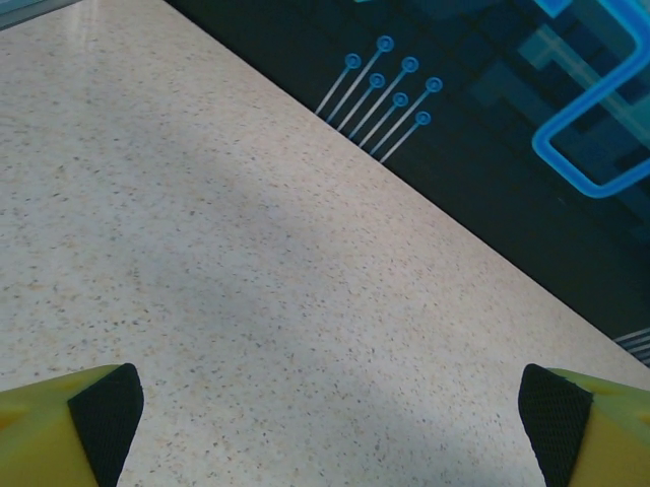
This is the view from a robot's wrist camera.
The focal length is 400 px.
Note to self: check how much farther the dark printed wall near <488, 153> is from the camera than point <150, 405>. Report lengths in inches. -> 9.4
